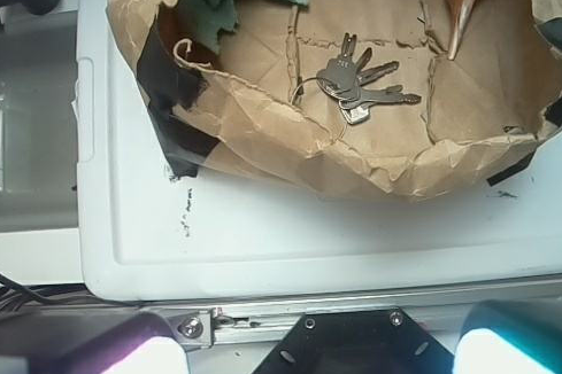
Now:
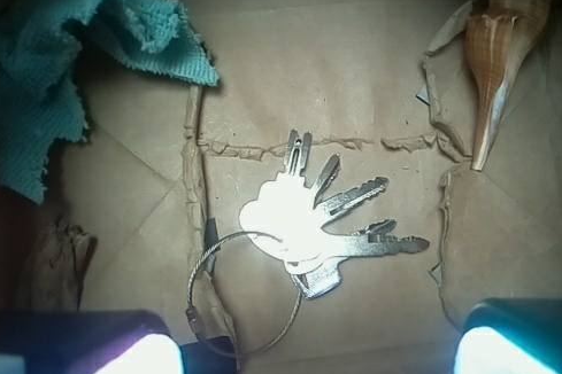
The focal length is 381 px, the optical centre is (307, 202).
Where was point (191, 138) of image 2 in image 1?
[291, 32]
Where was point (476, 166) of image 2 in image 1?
[450, 57]
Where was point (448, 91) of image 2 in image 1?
[436, 15]
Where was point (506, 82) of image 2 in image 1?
[465, 6]
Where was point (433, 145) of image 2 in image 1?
[426, 44]
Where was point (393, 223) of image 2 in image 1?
[401, 86]
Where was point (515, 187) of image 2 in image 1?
[473, 70]
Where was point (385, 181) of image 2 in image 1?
[397, 63]
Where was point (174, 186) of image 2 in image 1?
[281, 57]
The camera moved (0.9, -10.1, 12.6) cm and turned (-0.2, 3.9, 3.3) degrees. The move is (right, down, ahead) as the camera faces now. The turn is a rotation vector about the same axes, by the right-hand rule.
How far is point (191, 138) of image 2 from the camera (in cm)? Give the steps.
Match in image 1: (291, 32)
Lens distortion: small
With the camera's turn undone = (291, 32) rotated by (0.2, -3.9, -3.3) degrees = (255, 31)
Disparity in y = 31 - 138 = -107 px
Pixels from centre = 31 - 202 = -171 px
Depth = (focal length * move down - pixels from centre * move ahead) / disparity = (381 * (-10.1) - (-171) * 12.6) / (-107) = (-3848.1 - (-2154.6)) / (-107) = -1693.5 / (-107) = 15.8 cm
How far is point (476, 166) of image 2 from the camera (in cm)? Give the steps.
Match in image 1: (450, 57)
Lens distortion: small
With the camera's turn undone = (450, 57) rotated by (0.2, -3.9, -3.3) degrees = (413, 52)
Disparity in y = 52 - 166 = -114 px
Pixels from centre = 52 - 202 = -150 px
Depth = (focal length * move down - pixels from centre * move ahead) / disparity = (381 * (-10.1) - (-150) * 12.6) / (-114) = (-3848.1 - (-1890)) / (-114) = -1958.1 / (-114) = 17.2 cm
